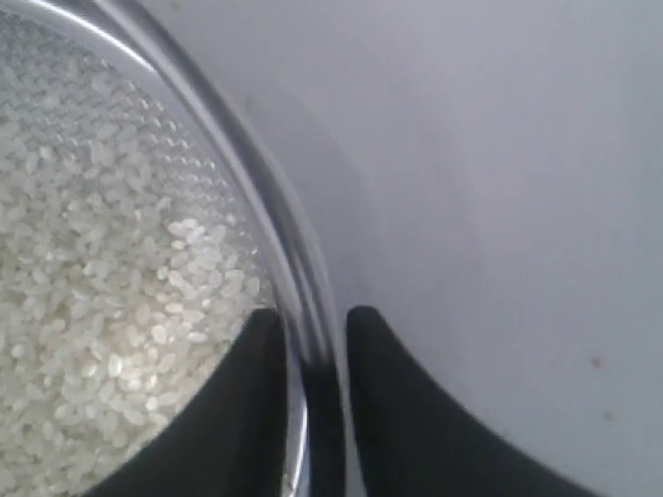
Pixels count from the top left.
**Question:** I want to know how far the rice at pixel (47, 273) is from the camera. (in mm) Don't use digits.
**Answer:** One hundred forty millimetres.

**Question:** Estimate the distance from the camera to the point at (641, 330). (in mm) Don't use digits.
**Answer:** One hundred thirty-nine millimetres.

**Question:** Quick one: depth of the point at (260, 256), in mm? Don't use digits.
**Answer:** One hundred thirty-two millimetres.

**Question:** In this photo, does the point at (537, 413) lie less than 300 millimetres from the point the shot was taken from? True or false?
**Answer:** True.

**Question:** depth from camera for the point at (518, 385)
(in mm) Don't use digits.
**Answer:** One hundred forty-one millimetres.

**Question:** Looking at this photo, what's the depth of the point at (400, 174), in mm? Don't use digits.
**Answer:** One hundred thirty-nine millimetres.

